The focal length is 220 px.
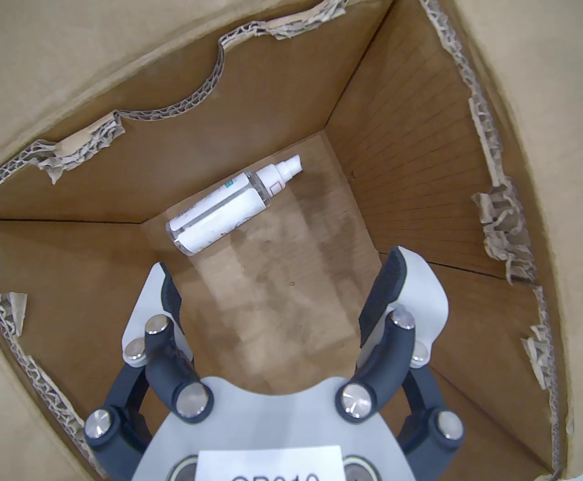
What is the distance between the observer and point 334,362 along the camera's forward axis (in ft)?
0.850

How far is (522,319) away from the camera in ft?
0.330

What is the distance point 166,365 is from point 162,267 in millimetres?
55

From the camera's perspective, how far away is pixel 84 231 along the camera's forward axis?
6.55 inches

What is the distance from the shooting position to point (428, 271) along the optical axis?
0.286 ft

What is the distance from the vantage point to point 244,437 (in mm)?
49

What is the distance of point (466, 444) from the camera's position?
0.156m

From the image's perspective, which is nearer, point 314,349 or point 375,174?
point 375,174

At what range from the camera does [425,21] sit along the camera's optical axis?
9.3 centimetres

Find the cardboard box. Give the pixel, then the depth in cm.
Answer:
[410, 135], 13.2 cm

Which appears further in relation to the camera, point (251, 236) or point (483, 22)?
point (251, 236)

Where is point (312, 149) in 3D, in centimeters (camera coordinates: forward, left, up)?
(25.3, -3.1, 10.4)

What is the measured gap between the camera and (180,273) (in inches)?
10.21

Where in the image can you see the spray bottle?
[227,205]

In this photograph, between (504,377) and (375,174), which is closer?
(504,377)

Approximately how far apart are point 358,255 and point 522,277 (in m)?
0.162

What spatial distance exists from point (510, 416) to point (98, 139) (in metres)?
0.292

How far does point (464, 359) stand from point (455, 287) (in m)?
0.066

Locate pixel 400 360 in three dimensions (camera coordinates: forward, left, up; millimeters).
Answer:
(64, -34, -36)
